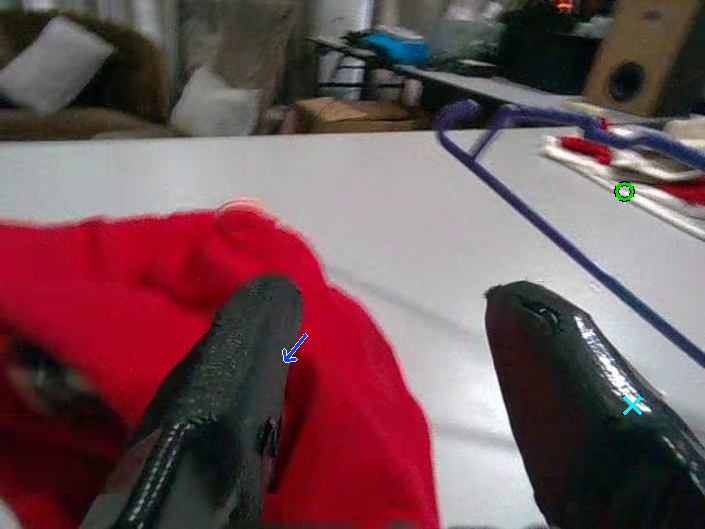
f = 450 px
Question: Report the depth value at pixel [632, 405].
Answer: 6.1 cm

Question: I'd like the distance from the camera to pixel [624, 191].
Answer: 65.2 cm

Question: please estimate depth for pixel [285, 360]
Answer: 8.8 cm

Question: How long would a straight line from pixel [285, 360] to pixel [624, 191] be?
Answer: 70.9 cm

